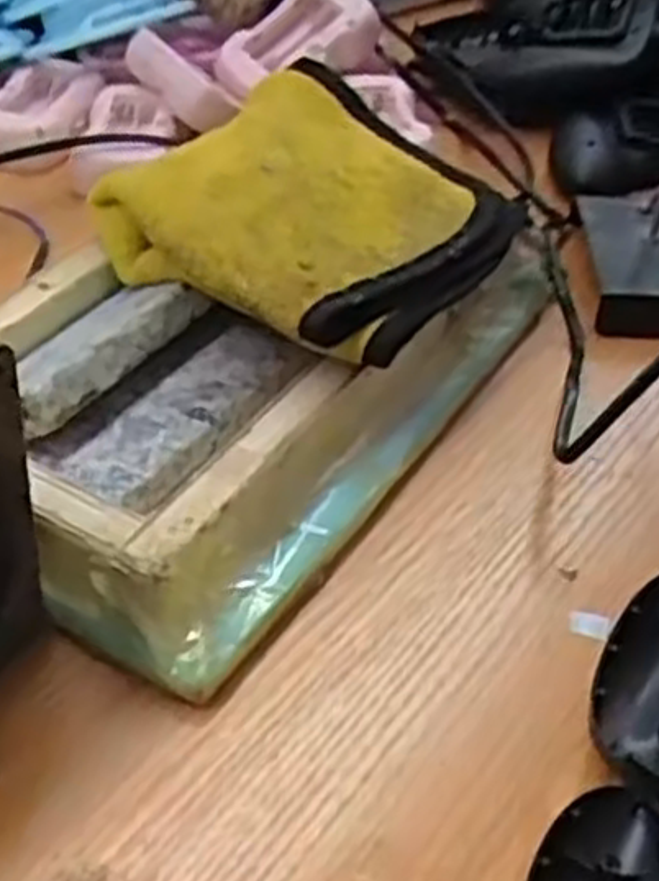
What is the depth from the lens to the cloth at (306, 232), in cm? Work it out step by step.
Opposite edges: (122, 168), (392, 362)
Physical size parallel to the image plane: about 13.2 cm
Size in pixels = sqrt((392 - 122)^2 + (362 - 168)^2) = 332 px
Focal length: about 1130 px
Depth = focal length * physical size / size in pixels = 1130 * 13.2 / 332 = 44.9 cm
